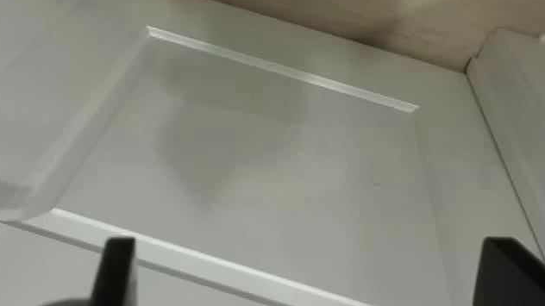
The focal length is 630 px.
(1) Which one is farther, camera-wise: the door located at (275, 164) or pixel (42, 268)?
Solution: Measured from the camera, the farther of the door located at (275, 164) and pixel (42, 268) is the door located at (275, 164).
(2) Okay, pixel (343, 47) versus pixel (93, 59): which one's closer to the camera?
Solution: Looking at pixel (343, 47) and pixel (93, 59), what sits nearer the lens is pixel (93, 59).
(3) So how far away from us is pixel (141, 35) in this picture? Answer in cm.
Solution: By my estimate, pixel (141, 35) is 106.0 cm from the camera.
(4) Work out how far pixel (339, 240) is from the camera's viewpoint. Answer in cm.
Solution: Along the camera's viewing axis, pixel (339, 240) is 73.9 cm out.
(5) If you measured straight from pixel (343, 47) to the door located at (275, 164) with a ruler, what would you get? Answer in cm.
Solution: As the crow flies, pixel (343, 47) to the door located at (275, 164) is 46.4 cm.
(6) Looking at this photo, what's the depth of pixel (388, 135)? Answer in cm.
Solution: By my estimate, pixel (388, 135) is 100.5 cm from the camera.
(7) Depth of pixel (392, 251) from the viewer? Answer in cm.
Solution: From the lens, pixel (392, 251) is about 75.1 cm away.
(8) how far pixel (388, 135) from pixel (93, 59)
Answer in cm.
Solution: The Euclidean distance from pixel (388, 135) to pixel (93, 59) measures 46.4 cm.
